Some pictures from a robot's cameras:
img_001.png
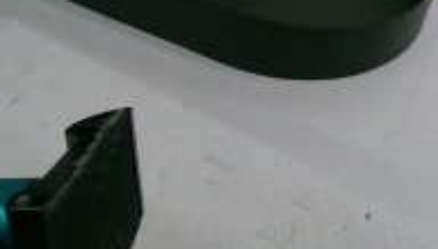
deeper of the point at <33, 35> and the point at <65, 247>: The point at <33, 35>
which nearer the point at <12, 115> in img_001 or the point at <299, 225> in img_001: The point at <299, 225> in img_001
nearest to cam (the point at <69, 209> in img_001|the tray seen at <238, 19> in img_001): The point at <69, 209> in img_001
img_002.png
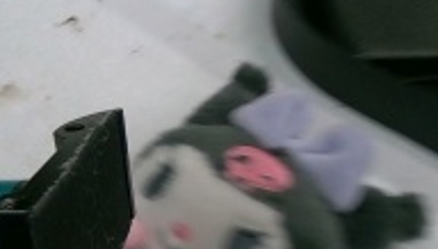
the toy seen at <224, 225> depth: 12.5 centimetres
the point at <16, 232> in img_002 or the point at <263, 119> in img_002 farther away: The point at <263, 119> in img_002
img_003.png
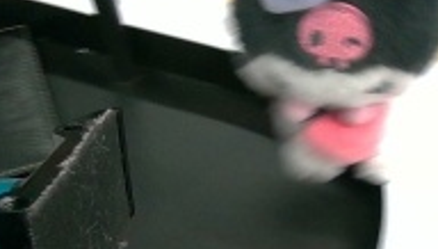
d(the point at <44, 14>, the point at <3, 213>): 22.2 centimetres
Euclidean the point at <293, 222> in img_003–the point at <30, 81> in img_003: 15.3 centimetres
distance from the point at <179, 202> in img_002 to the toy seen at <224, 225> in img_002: 1.4 centimetres
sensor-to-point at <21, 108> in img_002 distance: 22.4 centimetres
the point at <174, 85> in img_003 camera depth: 27.2 centimetres
